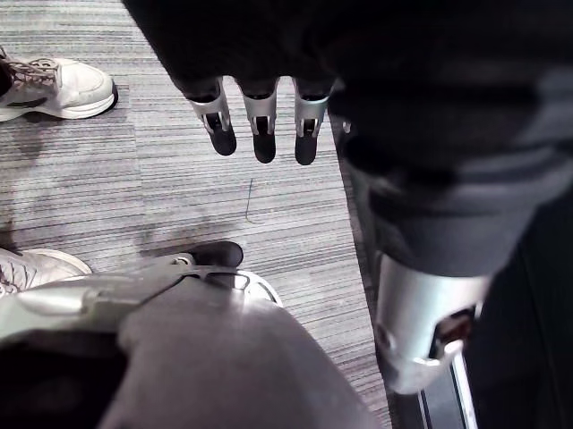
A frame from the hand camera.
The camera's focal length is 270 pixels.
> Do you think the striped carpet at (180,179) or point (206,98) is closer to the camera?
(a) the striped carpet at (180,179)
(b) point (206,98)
b
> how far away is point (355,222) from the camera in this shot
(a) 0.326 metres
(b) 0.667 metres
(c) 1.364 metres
b
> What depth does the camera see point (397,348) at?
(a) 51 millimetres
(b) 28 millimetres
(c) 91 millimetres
c
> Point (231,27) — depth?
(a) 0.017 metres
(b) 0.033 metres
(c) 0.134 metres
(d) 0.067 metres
d
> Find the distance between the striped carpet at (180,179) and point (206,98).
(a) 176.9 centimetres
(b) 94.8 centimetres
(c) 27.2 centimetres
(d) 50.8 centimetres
d
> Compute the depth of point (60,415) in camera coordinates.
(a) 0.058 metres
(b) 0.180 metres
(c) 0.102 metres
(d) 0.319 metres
c
